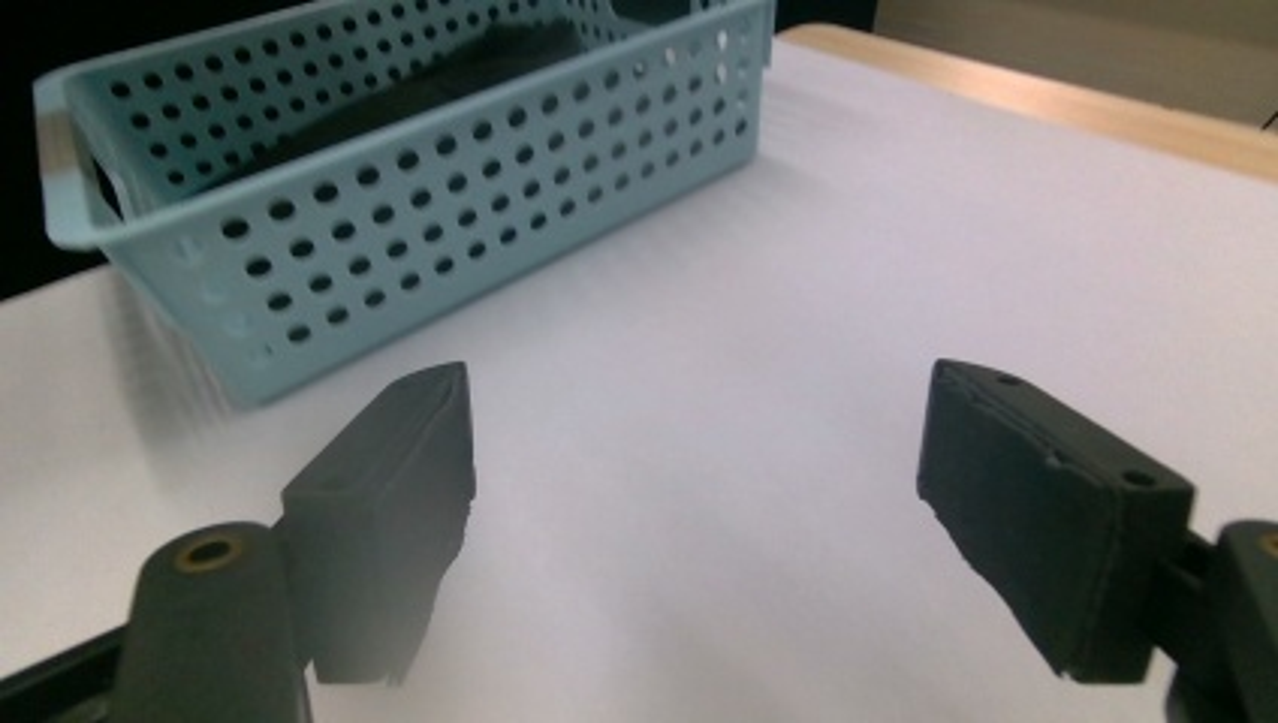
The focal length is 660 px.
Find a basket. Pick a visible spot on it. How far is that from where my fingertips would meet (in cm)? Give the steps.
Where the fingertips would meet: pixel (689, 399), depth: about 11.2 cm
Basket: pixel (453, 194), depth: about 24.7 cm
Ahead = object depth - fingertip depth = 24.7 - 11.2 = 13.5 cm
Right of the fingertips: about -7.8 cm
Down from the fingertips: about -6.9 cm
Distance = sqrt(ahead^2 + right^2 + down^2) = sqrt(13.5^2 + (-7.8)^2 + (-6.9)^2) = 17.0 cm
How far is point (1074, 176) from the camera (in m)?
0.306
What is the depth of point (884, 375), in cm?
23.1
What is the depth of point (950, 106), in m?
0.367
